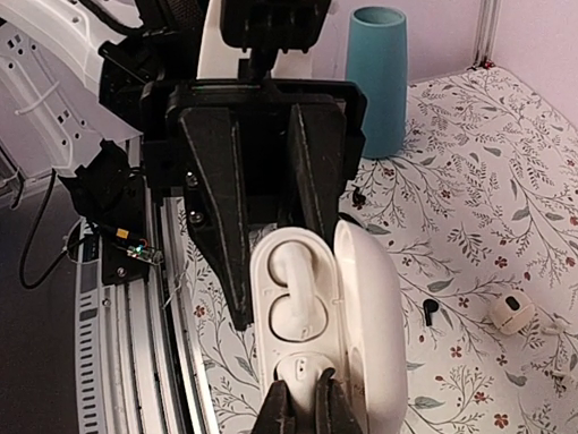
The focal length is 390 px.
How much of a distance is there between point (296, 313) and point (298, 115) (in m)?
0.079

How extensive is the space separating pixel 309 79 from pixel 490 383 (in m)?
0.362

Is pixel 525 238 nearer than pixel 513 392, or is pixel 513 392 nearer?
pixel 513 392

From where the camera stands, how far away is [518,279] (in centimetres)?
41.5

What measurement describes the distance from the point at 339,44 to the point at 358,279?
2.132ft

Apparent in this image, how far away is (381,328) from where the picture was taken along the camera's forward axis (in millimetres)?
88

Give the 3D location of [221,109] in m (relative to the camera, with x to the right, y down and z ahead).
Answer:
(-0.025, -0.040, 0.138)

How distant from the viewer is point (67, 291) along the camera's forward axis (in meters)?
0.485

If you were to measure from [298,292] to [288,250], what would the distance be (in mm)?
12

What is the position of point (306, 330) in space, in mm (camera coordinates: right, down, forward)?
(4, 29, 97)

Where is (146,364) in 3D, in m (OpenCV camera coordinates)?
(-0.167, 0.174, 0.412)

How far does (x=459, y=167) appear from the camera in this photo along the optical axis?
0.540 m

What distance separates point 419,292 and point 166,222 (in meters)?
0.358

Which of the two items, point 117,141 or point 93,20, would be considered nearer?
point 93,20

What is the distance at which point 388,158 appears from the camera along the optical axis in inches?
22.43

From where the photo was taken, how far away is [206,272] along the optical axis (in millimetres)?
484

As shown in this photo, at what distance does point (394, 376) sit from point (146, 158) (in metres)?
0.131

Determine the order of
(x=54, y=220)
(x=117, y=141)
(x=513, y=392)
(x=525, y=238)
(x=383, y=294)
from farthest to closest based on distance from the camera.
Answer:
1. (x=117, y=141)
2. (x=54, y=220)
3. (x=525, y=238)
4. (x=513, y=392)
5. (x=383, y=294)

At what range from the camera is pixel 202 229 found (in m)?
0.161

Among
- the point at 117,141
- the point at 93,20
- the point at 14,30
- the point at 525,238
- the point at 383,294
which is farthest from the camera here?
the point at 117,141

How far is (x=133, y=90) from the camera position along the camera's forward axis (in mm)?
241

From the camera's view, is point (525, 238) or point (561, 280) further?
point (525, 238)

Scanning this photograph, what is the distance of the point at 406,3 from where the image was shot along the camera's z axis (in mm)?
621
